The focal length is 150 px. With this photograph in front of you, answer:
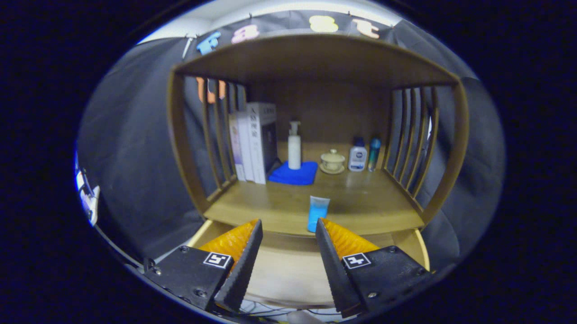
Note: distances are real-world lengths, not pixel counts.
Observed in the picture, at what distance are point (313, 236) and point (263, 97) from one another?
51.0 cm

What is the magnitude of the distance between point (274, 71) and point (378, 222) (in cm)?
49.2

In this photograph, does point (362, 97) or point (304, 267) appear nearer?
point (304, 267)

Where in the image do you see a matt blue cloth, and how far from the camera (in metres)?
[293, 174], 0.450 metres

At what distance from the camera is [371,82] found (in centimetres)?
34.0

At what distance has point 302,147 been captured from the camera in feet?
1.74

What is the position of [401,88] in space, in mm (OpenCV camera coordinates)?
(350, -279, 296)

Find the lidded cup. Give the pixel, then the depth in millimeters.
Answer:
[332, 159], 454 millimeters

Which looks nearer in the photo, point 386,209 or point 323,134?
point 386,209

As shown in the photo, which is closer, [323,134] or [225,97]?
[225,97]

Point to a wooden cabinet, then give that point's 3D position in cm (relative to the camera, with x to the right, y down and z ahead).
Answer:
(315, 58), at (4.8, -25.4, 21.9)

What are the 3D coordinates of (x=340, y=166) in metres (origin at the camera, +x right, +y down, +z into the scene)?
(0.155, 0.007, 0.459)

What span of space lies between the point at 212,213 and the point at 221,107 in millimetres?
322

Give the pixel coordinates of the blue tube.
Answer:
[318,213]

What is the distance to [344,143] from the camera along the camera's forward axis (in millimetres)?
496

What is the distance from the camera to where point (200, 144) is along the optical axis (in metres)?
0.98

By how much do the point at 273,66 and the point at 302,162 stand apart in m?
0.40

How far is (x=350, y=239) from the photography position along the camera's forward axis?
0.313 feet

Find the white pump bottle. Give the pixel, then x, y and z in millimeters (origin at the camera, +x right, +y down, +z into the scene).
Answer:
[294,146], at (6, -68, 483)

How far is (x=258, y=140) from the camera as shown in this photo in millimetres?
375

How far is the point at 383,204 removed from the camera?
0.30m

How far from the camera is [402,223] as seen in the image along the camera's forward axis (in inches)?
8.68
